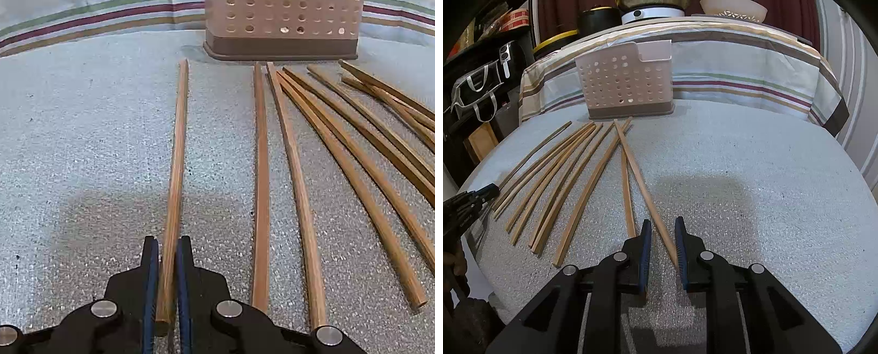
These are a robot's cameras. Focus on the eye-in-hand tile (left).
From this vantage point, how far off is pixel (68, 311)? about 10.7 cm
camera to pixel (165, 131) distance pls about 20.4 cm
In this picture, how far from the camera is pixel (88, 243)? about 13.3 cm
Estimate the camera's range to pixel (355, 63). about 32.3 cm
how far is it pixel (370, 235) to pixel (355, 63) about 25.0 cm
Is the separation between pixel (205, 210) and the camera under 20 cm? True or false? true
